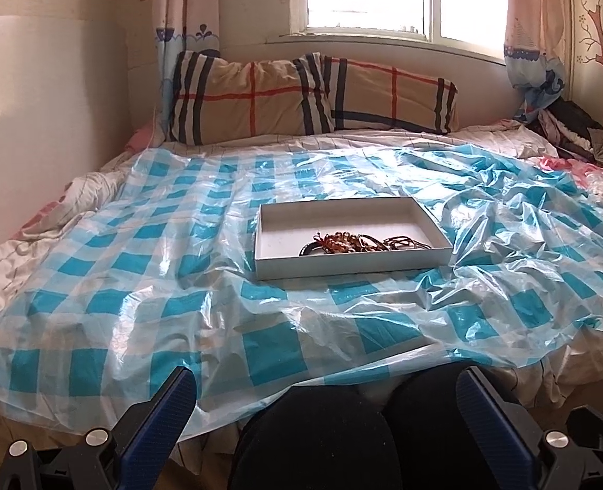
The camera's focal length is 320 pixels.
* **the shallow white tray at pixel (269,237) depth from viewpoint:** 55.7 cm
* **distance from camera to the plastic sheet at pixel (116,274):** 43.5 cm
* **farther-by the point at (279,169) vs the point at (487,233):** 42.4 cm
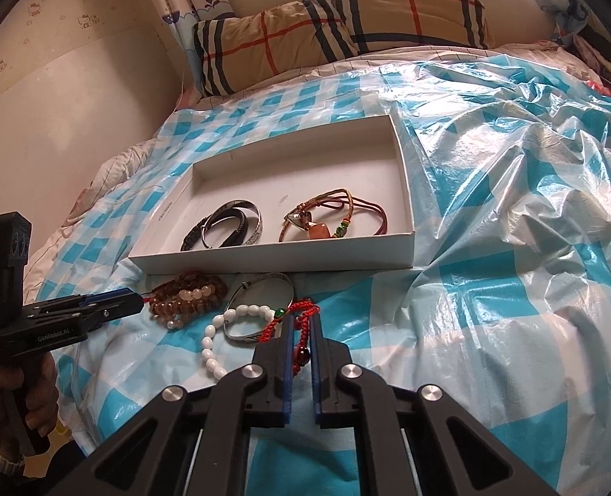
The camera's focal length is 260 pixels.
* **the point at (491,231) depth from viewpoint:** 14.1 cm
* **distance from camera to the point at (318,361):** 8.5 cm
